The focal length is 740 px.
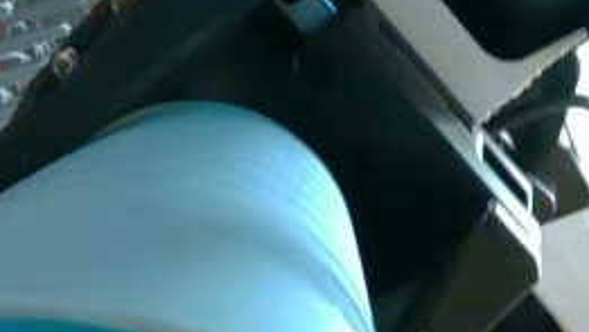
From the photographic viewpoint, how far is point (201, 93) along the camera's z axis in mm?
153

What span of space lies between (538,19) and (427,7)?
0.082 ft

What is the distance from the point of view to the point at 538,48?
0.148 metres

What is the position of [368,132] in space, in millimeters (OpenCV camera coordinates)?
(16, -7, 157)

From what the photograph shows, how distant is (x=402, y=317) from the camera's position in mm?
159

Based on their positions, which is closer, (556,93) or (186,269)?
(186,269)

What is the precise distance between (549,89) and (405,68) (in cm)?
12.5

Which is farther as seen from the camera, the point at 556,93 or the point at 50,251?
the point at 556,93

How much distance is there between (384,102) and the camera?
153 millimetres

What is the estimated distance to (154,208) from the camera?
8.8 centimetres

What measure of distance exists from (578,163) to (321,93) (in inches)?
6.75

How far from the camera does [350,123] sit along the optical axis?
0.516 feet

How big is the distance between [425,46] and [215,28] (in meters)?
0.050

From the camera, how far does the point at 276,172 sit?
0.119 meters

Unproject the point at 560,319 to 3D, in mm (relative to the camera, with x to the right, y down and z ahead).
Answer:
(145, 84, 391)

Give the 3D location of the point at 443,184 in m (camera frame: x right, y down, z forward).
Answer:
(0.032, 0.004, 0.156)

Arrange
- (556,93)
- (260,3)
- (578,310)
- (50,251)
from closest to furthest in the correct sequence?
(50,251) → (260,3) → (556,93) → (578,310)

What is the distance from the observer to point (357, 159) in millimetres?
160

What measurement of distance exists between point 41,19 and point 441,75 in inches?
23.52

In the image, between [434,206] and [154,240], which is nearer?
[154,240]

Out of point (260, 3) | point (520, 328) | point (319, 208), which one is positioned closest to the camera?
point (319, 208)

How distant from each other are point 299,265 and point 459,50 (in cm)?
8.7

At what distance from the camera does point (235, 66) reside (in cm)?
15.6
